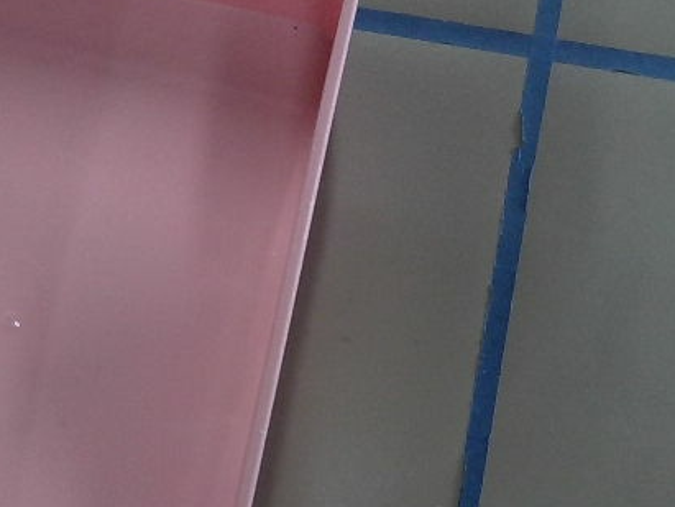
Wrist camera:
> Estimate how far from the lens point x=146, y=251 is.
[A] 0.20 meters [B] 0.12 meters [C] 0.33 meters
C
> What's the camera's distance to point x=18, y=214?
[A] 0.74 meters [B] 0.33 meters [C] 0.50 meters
B
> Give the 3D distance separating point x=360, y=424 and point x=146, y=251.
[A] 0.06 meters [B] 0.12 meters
B
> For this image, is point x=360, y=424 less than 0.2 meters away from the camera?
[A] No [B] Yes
A
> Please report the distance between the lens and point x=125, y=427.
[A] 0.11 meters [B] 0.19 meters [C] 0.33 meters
C
